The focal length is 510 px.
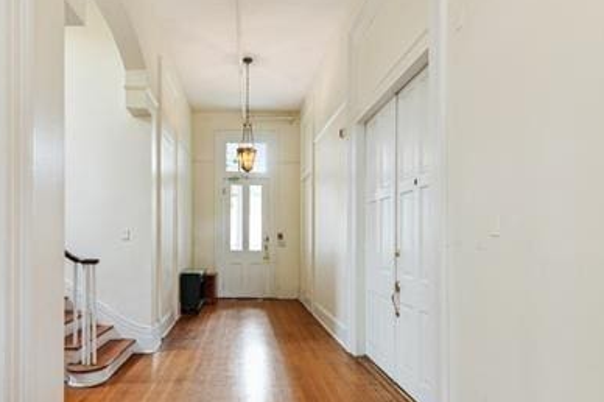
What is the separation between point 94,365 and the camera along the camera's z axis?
12.7 ft

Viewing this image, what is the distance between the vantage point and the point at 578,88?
1.84 metres

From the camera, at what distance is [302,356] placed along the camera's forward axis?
5015mm

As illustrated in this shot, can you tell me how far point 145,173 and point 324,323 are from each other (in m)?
3.14

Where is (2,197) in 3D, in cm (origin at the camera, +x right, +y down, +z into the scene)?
(-114, -2, 182)

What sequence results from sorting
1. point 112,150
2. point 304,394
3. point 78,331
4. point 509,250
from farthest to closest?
point 112,150 > point 78,331 > point 304,394 > point 509,250

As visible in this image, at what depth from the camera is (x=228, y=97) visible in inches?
340

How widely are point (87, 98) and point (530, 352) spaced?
4868 mm

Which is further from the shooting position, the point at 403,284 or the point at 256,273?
the point at 256,273

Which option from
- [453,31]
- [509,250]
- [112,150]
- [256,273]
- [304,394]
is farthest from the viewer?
[256,273]

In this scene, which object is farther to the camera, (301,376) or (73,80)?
(73,80)

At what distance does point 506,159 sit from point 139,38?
136 inches

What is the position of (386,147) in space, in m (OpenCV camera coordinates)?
(0.69, -0.44, 4.40)

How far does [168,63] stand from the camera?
21.2ft

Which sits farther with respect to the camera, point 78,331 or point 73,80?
point 73,80

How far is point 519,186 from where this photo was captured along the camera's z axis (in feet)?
7.12

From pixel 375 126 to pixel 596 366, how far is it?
3.32 meters

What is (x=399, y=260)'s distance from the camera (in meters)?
4.00

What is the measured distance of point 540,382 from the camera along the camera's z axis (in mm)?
1956

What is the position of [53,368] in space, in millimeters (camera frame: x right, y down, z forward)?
(-1197, 804, 2262)

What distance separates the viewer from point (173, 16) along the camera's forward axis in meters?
5.46

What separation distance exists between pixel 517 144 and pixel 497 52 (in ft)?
1.50

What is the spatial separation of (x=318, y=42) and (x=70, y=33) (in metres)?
2.82
